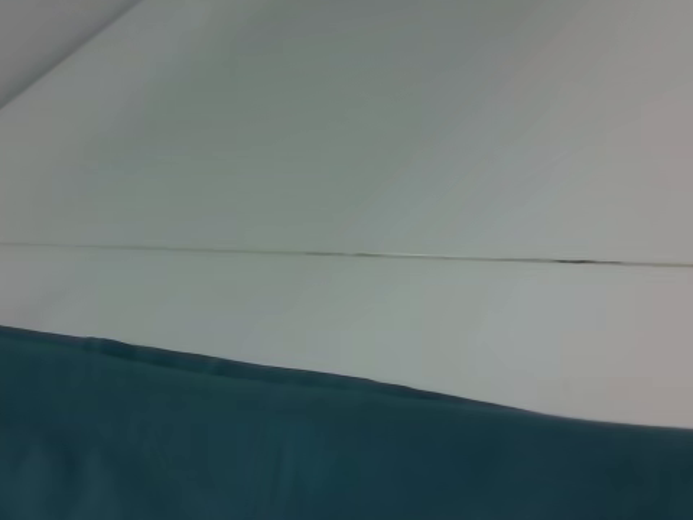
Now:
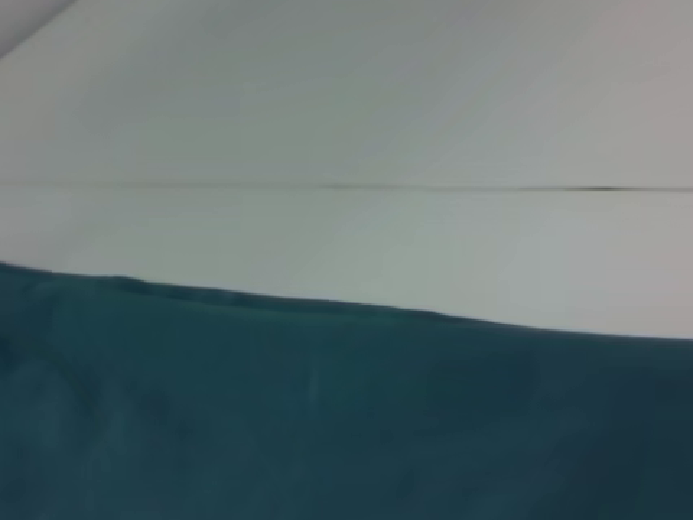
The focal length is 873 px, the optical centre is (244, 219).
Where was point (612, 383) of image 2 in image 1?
[579, 461]
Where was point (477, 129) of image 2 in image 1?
[454, 197]
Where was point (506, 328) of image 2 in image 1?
[478, 403]
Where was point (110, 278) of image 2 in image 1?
[96, 343]
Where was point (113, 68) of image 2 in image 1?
[104, 126]
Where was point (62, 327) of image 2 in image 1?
[48, 393]
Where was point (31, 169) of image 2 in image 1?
[21, 229]
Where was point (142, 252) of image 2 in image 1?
[128, 316]
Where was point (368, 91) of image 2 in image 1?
[351, 156]
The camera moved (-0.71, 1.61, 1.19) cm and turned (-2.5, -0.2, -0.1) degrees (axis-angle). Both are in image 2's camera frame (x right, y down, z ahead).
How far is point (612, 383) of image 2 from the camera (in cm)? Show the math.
Match in image 1: (579, 461)
Lens distortion: small
Corrected for the turn = (579, 461) rotated by (2.5, 0.2, 0.1) degrees = (578, 421)
Disparity in y = 421 - 383 = 38 px
Pixels from centre = 421 - 219 = 202 px
Depth = (focal length × move down - pixels from centre × move ahead) / disparity = (873 × 1.61 - 202 × 1.19) / 38 = (1405.53 - 240.38) / 38 = 1165.15 / 38 = 30.7 cm
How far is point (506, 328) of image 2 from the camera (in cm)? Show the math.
Match in image 1: (478, 403)
Lens distortion: small
Corrected for the turn = (478, 403) rotated by (2.5, 0.2, 0.1) degrees = (479, 364)
Disparity in y = 364 - 328 = 36 px
Pixels from centre = 364 - 219 = 145 px
Depth = (focal length × move down - pixels from centre × move ahead) / disparity = (873 × 1.61 - 145 × 1.19) / 36 = (1405.53 - 172.55) / 36 = 1232.98 / 36 = 34.2 cm
